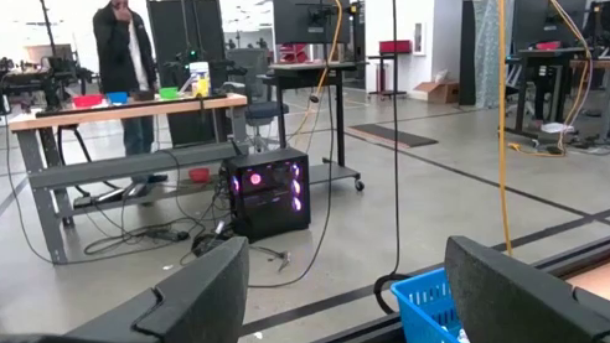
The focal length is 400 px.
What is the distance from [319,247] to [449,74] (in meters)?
3.51

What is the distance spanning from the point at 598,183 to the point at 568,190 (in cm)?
24.7

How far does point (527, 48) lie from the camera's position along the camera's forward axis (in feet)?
10.74

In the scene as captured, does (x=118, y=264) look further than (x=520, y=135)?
No

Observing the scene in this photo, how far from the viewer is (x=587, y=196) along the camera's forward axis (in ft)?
7.36

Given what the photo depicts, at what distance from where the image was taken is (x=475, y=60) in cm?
420.6

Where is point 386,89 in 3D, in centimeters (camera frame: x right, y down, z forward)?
(97.1, -97.7, 481.4)

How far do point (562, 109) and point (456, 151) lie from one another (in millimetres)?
1012

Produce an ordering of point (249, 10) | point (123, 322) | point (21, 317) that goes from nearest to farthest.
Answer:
1. point (123, 322)
2. point (21, 317)
3. point (249, 10)

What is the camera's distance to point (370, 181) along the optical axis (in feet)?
8.76

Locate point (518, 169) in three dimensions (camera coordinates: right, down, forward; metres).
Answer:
(1.469, -0.017, 2.734)

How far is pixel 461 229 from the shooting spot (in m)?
1.92

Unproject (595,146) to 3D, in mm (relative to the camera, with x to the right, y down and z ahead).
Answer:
(2272, -194, 3093)

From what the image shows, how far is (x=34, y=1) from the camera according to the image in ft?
11.82

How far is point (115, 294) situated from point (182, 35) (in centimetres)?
194.4

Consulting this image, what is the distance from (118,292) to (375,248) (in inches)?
44.12

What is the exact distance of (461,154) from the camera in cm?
301.9

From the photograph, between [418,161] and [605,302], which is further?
[418,161]

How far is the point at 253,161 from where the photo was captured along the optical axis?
201.8cm

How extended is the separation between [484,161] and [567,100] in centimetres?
110.8

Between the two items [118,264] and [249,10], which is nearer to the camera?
[118,264]

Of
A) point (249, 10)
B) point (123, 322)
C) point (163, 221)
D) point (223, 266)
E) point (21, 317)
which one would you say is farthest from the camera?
point (249, 10)

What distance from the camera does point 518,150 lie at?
10.305ft
